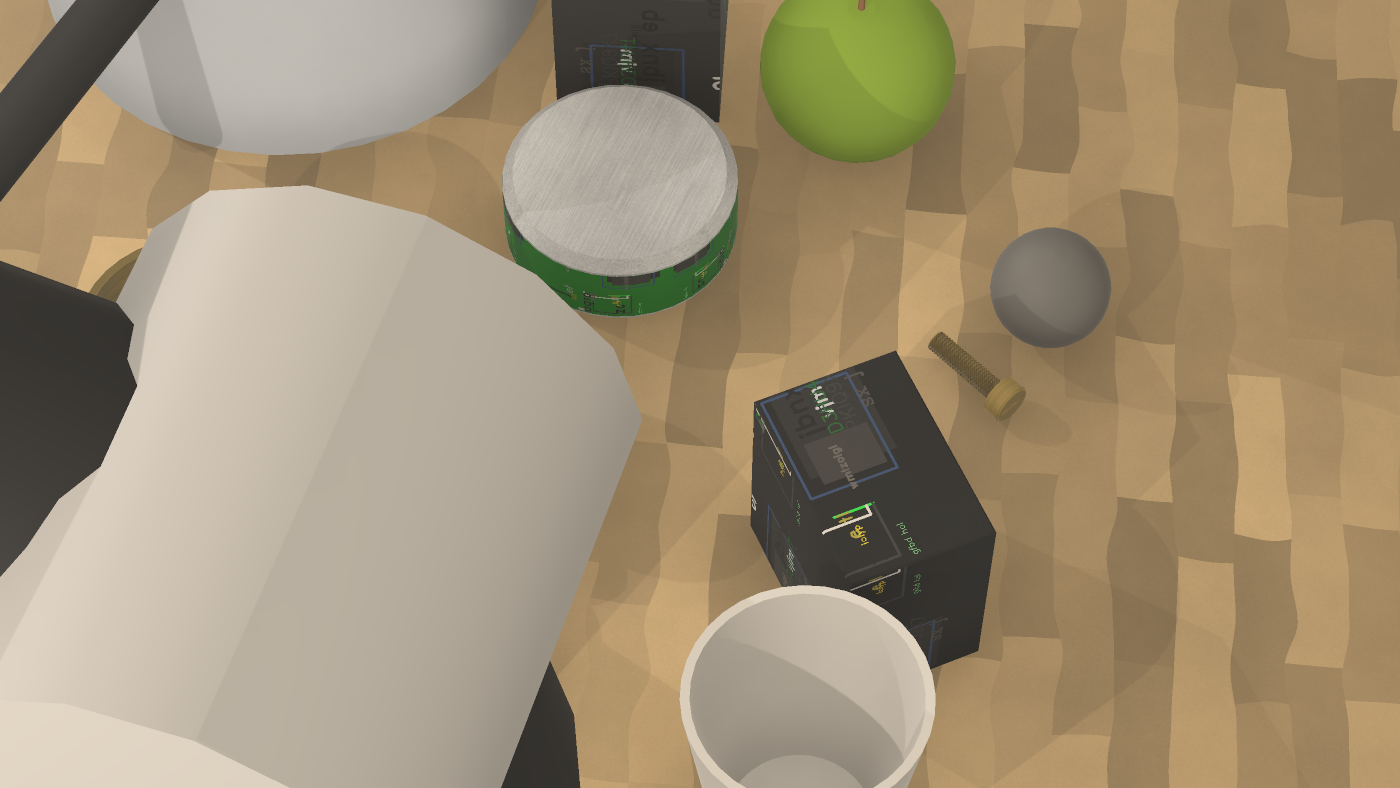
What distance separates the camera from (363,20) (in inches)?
46.51

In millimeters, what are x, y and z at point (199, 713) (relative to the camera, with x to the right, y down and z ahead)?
(-71, 45, 470)

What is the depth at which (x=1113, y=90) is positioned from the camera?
1257 mm

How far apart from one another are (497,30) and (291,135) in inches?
3.42

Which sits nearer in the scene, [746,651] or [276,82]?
[746,651]

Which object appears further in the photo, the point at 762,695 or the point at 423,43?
the point at 423,43

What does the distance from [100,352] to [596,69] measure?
72.3 cm

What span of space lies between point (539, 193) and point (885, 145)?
0.127 meters

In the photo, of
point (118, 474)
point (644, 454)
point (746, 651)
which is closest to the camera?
point (118, 474)

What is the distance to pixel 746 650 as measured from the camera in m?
1.047

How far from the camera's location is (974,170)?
1236 millimetres

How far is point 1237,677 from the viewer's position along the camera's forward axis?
3.681 ft

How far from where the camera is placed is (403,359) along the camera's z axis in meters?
0.506

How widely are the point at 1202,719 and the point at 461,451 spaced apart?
25.63 inches

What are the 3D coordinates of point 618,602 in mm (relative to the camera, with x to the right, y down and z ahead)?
(-28, 71, 1137)

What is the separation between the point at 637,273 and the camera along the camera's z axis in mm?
1173

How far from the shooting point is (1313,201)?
48.39 inches
